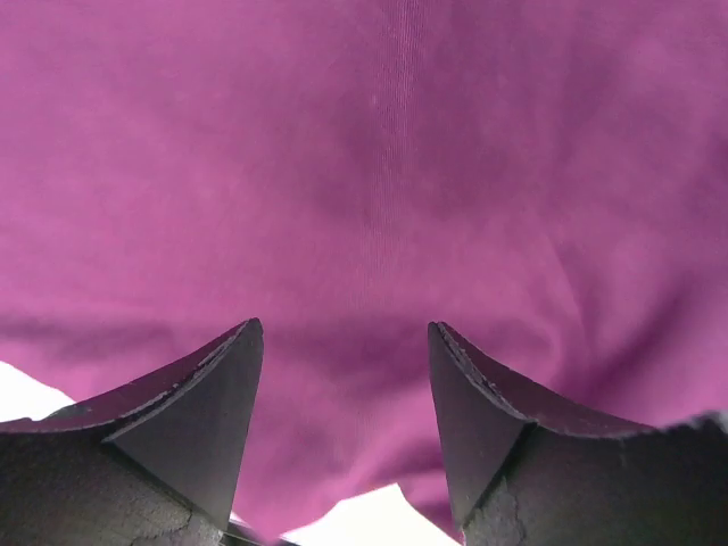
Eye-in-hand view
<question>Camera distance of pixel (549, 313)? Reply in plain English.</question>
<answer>In this image, the depth of pixel (549, 313) is roughly 19 centimetres.</answer>
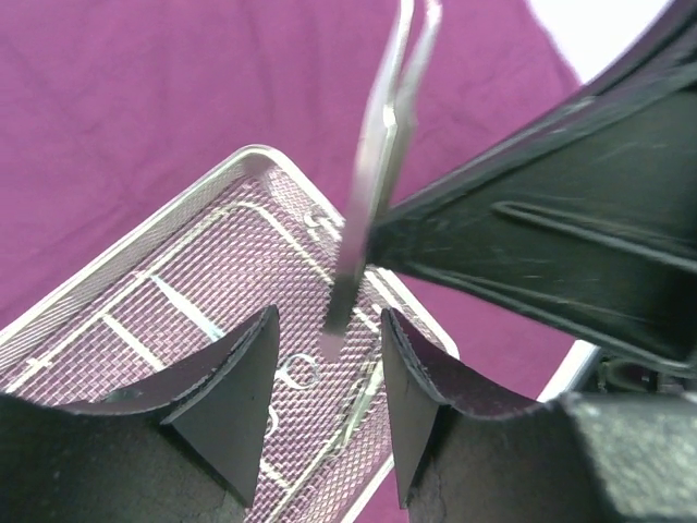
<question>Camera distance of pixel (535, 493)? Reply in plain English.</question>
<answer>In this image, the depth of pixel (535, 493) is roughly 4 centimetres.</answer>
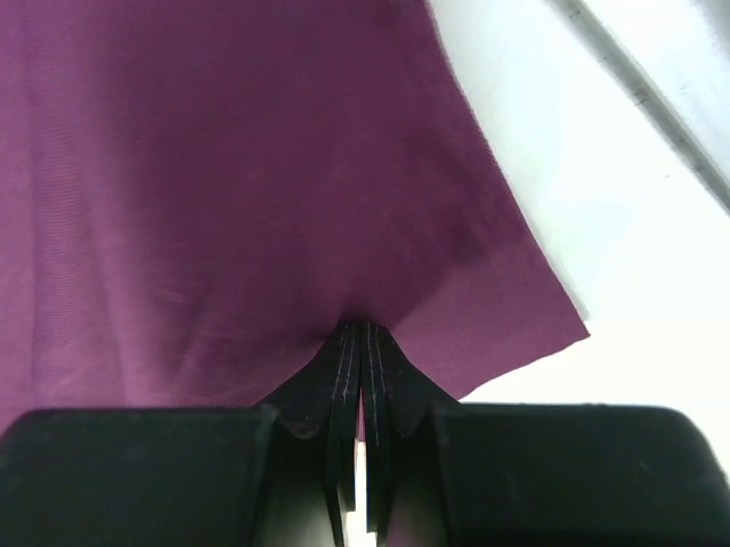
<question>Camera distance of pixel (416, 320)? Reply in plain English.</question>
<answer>In this image, the depth of pixel (416, 320) is roughly 14 centimetres.</answer>
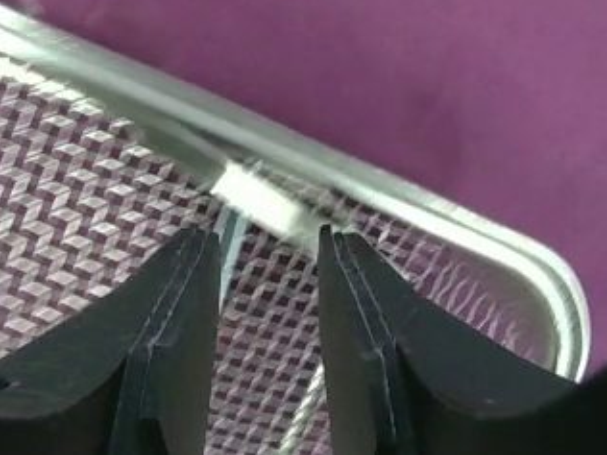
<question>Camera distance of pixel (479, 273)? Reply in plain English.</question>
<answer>In this image, the depth of pixel (479, 273) is roughly 21 centimetres.</answer>
